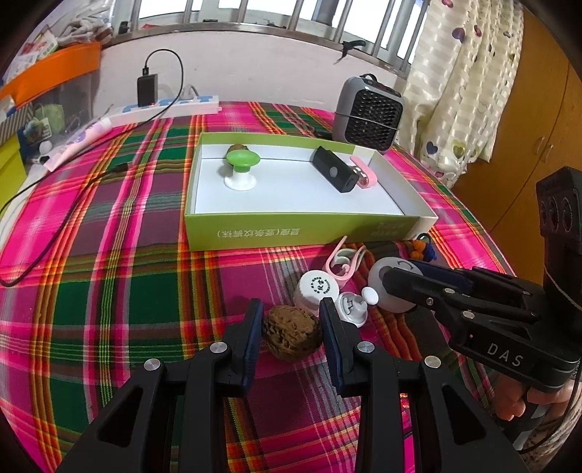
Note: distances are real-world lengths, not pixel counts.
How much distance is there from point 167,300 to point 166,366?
7.1 cm

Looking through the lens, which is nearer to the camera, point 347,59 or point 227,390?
point 227,390

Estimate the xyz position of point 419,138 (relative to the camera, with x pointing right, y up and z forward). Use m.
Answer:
(0.472, 0.402, 0.655)

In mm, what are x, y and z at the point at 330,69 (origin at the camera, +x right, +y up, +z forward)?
(112, 510, 488)

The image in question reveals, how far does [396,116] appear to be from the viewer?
300 millimetres

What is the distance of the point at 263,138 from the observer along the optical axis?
24.0 cm

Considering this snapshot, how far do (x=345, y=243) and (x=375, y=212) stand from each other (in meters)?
0.08

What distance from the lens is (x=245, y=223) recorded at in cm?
14.5

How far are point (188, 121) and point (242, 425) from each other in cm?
42.4

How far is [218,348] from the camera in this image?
0.08 metres

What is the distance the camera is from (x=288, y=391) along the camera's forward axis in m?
0.11

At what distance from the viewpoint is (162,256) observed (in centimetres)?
14.6

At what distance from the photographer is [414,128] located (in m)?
0.62

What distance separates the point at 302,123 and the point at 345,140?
130mm

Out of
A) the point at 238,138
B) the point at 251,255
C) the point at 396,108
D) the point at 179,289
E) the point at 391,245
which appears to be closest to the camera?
the point at 179,289

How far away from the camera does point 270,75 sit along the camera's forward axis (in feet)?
1.53

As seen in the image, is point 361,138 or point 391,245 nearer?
point 391,245
